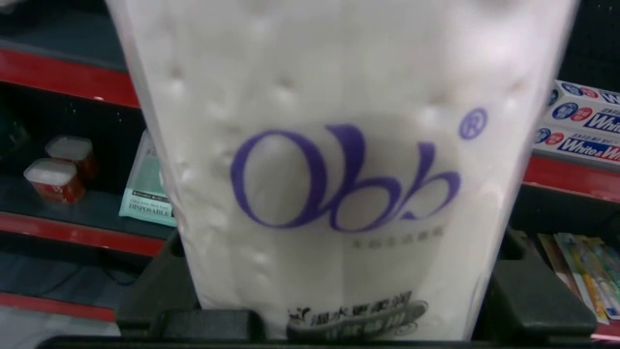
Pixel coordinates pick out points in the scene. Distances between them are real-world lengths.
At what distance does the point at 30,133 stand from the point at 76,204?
24.9 cm

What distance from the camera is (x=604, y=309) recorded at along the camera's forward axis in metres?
0.739

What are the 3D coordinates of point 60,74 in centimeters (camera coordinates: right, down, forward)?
(-31.7, -12.9, 40.5)

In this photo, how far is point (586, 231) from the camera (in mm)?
940

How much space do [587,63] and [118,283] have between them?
53.06 inches

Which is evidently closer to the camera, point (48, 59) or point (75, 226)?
point (48, 59)

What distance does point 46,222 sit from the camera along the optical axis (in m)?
0.707

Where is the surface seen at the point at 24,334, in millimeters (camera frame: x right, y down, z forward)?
(-848, 479, 952)

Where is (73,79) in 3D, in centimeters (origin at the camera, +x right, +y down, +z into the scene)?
(-30.2, -12.4, 40.6)

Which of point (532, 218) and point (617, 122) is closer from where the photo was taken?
point (617, 122)

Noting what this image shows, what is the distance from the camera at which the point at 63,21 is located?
46.3 centimetres

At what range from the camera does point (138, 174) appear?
0.731 meters

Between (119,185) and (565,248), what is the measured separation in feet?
3.818

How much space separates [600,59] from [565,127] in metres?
0.367

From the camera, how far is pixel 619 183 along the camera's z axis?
1.440ft

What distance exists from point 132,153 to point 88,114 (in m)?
0.130

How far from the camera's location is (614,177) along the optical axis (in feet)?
1.433

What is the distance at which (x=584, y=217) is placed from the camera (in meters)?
0.906

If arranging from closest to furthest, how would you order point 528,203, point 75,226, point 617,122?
point 617,122 < point 75,226 < point 528,203

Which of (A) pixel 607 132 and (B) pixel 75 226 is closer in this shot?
(A) pixel 607 132

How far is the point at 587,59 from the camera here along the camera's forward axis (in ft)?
2.067

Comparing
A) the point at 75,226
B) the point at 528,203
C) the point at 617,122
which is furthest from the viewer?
the point at 528,203

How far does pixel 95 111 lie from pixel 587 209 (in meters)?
1.322
